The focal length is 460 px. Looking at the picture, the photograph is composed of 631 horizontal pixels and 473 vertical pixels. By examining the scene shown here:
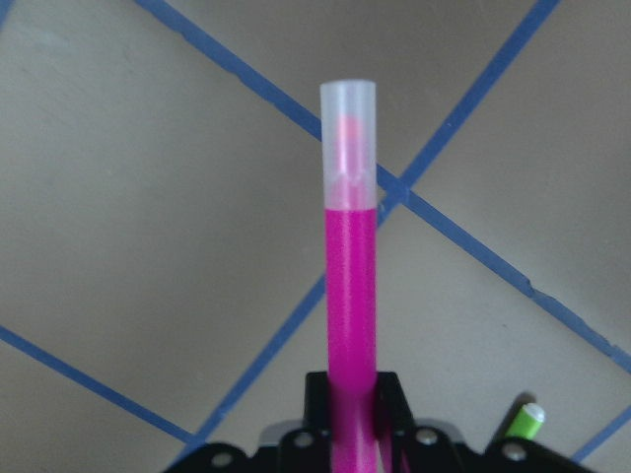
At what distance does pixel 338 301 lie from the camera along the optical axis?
0.141 m

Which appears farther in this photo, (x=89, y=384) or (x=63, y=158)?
(x=89, y=384)

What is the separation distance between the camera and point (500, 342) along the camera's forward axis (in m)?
0.319

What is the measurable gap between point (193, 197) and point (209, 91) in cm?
6.5

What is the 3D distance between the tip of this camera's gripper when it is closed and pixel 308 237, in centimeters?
14.8

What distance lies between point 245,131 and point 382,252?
0.115 meters

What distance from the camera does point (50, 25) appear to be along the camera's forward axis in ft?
0.836

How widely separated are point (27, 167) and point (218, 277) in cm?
13.5

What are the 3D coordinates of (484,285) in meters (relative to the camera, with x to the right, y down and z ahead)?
(0.111, 0.032, 0.305)

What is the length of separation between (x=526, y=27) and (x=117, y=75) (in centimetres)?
23.2

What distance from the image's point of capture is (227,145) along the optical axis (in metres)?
0.276

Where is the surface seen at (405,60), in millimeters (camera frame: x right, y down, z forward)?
(50, -100, 260)

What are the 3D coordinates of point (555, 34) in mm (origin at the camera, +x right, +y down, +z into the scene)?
(132, -112, 254)

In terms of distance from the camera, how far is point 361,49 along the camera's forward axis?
0.258 metres

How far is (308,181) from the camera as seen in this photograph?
283mm

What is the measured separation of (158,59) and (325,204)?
6.93 inches

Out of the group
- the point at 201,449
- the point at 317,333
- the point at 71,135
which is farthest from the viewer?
the point at 317,333

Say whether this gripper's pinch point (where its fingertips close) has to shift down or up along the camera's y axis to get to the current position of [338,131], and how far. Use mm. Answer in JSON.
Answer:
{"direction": "up", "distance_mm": 89}

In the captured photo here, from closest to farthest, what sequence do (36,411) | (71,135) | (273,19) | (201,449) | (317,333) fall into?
1. (201,449)
2. (273,19)
3. (71,135)
4. (317,333)
5. (36,411)

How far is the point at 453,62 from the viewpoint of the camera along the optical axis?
259 mm

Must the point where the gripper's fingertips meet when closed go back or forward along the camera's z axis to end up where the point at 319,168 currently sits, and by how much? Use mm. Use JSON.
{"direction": "forward", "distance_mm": 120}

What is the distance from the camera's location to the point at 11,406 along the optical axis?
341 millimetres

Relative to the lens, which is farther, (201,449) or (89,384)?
(89,384)

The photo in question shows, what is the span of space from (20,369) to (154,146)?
198 millimetres

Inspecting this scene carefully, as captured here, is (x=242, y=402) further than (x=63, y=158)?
Yes

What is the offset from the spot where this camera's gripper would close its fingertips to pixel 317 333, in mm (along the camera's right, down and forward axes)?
(-11, 10, 158)

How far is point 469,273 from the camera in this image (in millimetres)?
302
